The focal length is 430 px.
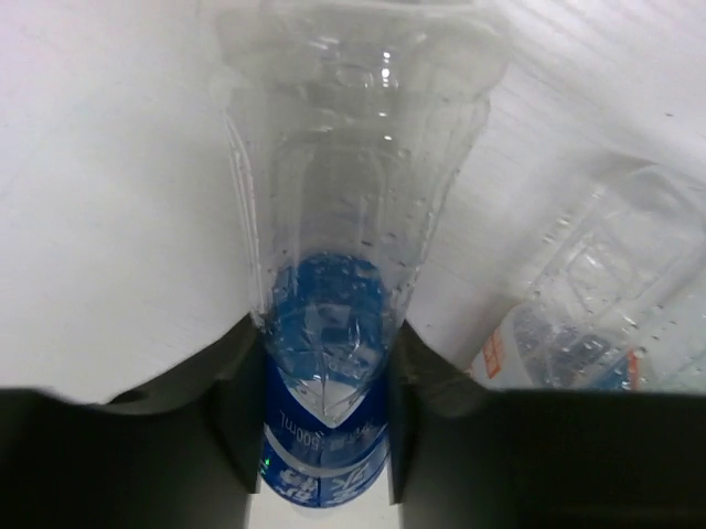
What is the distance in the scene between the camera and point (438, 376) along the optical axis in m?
0.087

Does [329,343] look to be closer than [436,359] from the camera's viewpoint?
No

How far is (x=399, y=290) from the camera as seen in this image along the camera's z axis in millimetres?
179

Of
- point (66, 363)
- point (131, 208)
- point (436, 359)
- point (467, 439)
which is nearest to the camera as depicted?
point (467, 439)

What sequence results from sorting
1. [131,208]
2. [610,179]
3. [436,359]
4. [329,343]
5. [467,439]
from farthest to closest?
[131,208] → [610,179] → [329,343] → [436,359] → [467,439]

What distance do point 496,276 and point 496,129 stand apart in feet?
0.193

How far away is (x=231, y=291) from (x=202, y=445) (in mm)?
121

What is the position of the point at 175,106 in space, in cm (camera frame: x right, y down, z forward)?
(-5.7, -5.5, 14.5)

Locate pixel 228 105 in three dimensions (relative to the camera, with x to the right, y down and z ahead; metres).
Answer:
(-0.038, -0.054, 0.143)

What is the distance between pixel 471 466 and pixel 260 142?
0.127 m

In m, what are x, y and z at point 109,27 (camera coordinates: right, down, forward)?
(-0.073, -0.075, 0.133)

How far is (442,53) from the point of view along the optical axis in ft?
0.419

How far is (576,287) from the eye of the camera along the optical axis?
6.70 inches

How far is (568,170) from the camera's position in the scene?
14.4 cm

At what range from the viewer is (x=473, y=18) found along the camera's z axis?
0.122 metres

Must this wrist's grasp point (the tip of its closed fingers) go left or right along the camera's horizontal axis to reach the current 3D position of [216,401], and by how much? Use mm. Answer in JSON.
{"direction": "left", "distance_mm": 19}

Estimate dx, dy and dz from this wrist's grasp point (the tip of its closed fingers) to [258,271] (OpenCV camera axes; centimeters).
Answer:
(-3.1, -1.5, 3.2)

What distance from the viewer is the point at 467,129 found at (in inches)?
5.50

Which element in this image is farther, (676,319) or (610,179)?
(676,319)

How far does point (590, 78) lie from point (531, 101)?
0.017m

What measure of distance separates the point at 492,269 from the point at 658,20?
90mm

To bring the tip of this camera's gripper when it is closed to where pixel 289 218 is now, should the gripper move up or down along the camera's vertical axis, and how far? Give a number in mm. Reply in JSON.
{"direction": "up", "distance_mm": 36}

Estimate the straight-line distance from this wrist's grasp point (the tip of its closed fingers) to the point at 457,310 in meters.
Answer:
0.062

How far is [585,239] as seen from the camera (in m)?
0.158

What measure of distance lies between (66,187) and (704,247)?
0.240 meters

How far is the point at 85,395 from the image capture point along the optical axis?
24.8 centimetres

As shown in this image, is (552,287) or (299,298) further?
(552,287)
